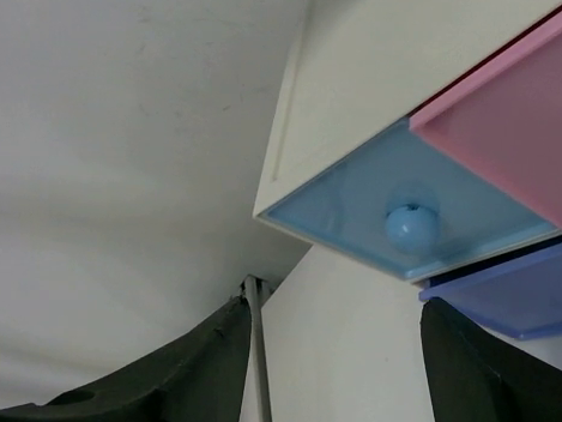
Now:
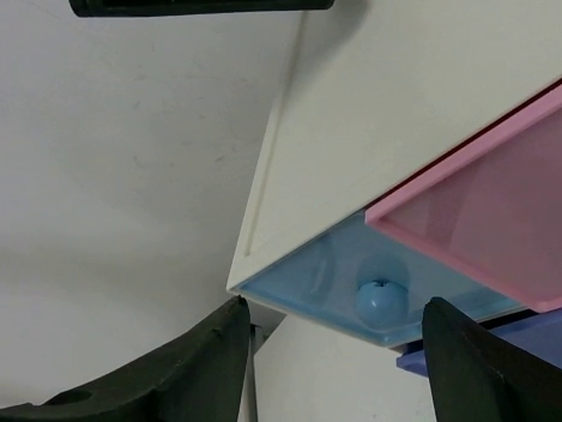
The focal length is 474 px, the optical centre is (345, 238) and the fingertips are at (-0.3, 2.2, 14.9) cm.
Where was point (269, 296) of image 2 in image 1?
[295, 224]
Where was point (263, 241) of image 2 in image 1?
[290, 165]
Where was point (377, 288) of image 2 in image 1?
[409, 213]
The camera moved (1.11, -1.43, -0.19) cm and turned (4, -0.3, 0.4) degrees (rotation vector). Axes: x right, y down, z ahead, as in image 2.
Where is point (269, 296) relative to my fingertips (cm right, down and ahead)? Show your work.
Match in image 1: (295, 224)
Lens distortion: small
With the camera's turn undone = (295, 224) rotated by (-4, 0.3, -0.4) degrees = (298, 257)
Disparity in y = 257 - 296 = -39 px
Pixels from centre = 257 - 238 = 19 px
Depth = (focal length * move down - pixels from centre * move ahead) / disparity = (474 * (-1.43) - 19 * (-0.19)) / (-39) = (-677.82 - (-3.61)) / (-39) = -674.21 / (-39) = 17.3 cm
Right of the camera = (x - centre x) * depth / focal length = (269 - 345) * 17.3 / 474 = -2.8 cm
Down from the camera = (y - centre y) * depth / focal length = (296 - 238) * 17.3 / 474 = 2.1 cm
From the fingertips = (right, down, depth) - fingertips = (-2.8, 2.1, 17.3) - (-0.3, 2.2, 14.9) = (-2.5, -0.1, 2.4) cm
Between the fingers? no
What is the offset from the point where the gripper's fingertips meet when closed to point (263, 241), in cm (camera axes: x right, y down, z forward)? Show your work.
Match in image 1: (290, 165)
Lens distortion: small
With the camera's turn undone = (290, 165) rotated by (-4, 0.3, -0.4) degrees = (293, 199)
Disparity in y = 199 - 241 = -42 px
Pixels from centre = 199 - 238 = -39 px
Depth = (focal length * move down - pixels from centre * move ahead) / disparity = (474 * (-1.43) - (-39) * (-0.19)) / (-42) = (-677.82 - 7.41) / (-42) = -685.23 / (-42) = 16.3 cm
Right of the camera = (x - centre x) * depth / focal length = (263 - 345) * 16.3 / 474 = -2.8 cm
Down from the camera = (y - centre y) * depth / focal length = (241 - 238) * 16.3 / 474 = 0.1 cm
From the fingertips = (right, down, depth) - fingertips = (-2.8, 0.1, 16.3) - (-0.3, 2.2, 14.9) = (-2.5, -2.1, 1.4) cm
Between the fingers? no
